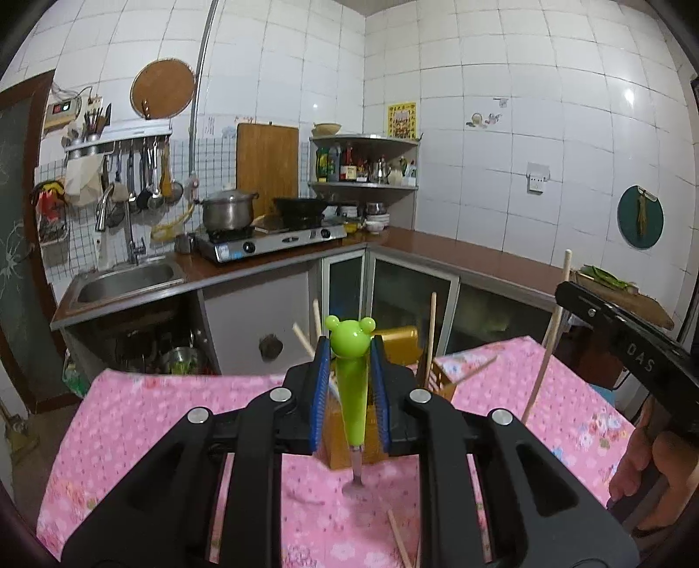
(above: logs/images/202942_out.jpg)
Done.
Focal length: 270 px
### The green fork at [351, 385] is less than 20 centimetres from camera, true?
yes

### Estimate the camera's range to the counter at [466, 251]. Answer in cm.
140.2 centimetres

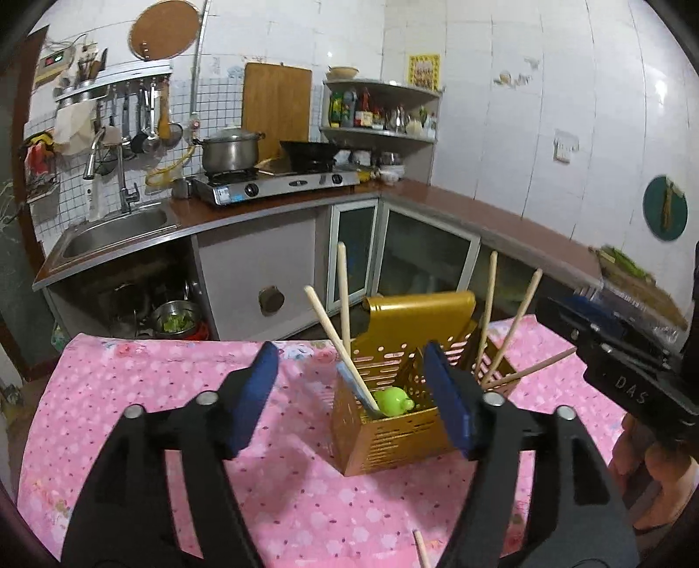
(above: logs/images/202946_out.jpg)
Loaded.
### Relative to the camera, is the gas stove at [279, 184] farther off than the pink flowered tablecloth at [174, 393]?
yes

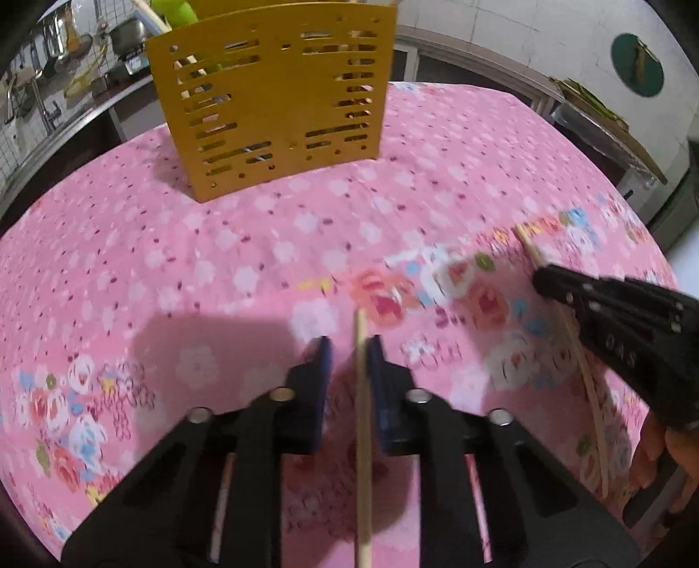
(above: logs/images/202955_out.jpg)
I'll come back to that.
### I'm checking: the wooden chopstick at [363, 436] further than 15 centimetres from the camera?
no

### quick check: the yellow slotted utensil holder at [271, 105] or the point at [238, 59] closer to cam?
the point at [238, 59]

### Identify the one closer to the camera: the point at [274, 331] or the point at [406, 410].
the point at [406, 410]

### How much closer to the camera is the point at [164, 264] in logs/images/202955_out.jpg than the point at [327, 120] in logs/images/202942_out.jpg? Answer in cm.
157.0 centimetres

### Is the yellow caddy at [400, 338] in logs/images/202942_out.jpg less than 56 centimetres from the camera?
yes

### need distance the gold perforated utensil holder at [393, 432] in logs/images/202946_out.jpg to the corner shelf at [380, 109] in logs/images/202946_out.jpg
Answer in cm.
177.3 centimetres

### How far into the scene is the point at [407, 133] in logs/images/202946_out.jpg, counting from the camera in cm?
144.4 centimetres

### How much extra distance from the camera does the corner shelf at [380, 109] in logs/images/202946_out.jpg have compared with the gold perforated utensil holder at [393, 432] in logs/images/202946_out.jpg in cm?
130.2 centimetres

